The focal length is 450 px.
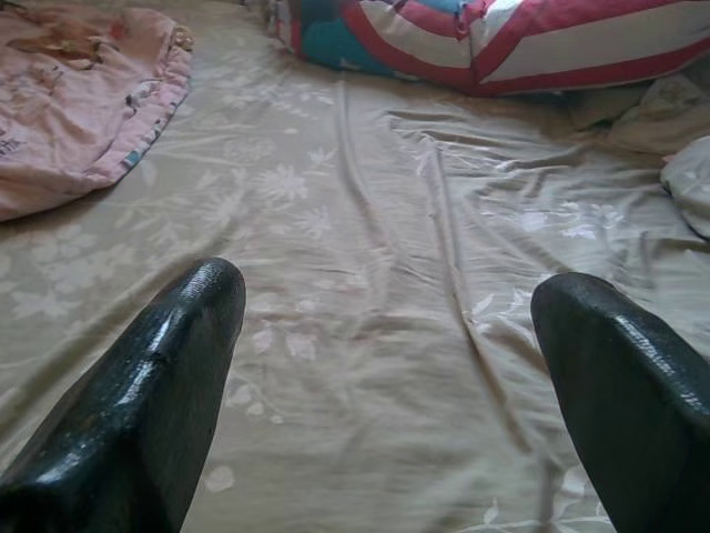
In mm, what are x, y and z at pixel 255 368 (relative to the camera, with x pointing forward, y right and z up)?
(447, -101, -103)

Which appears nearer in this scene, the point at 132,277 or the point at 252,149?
the point at 132,277

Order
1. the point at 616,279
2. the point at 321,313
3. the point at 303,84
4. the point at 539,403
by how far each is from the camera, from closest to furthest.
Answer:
the point at 539,403, the point at 321,313, the point at 616,279, the point at 303,84

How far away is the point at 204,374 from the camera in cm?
8.0

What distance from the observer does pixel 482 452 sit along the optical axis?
39.7 centimetres

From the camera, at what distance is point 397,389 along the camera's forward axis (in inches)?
17.36

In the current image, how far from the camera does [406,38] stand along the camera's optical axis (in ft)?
3.05

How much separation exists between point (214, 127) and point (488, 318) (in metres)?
0.58

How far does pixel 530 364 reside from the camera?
47.0 cm

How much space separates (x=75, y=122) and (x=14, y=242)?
27.1 cm

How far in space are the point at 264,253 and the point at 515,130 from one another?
58.4 cm

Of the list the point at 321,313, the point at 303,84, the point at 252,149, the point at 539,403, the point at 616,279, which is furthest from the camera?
the point at 303,84

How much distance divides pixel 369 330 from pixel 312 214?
22.0cm

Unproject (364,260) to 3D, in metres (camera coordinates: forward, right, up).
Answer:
(0.576, 0.010, 0.006)

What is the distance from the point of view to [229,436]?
1.292 ft

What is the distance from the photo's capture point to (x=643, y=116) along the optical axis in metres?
0.86

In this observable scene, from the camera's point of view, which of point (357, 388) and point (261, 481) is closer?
point (261, 481)

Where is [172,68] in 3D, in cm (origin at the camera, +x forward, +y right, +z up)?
(89.9, -37.2, 39.8)

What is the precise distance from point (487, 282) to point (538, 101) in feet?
1.96

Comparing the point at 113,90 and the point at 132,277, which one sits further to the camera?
the point at 113,90

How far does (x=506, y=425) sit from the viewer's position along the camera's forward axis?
417mm

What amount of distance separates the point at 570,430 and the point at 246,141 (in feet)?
2.51

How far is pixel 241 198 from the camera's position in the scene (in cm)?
65.5
